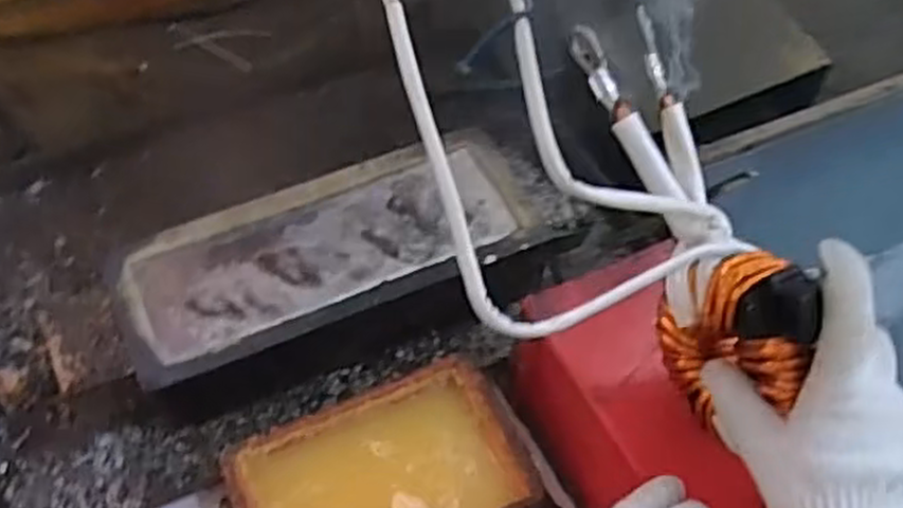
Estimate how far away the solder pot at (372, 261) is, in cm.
71.0
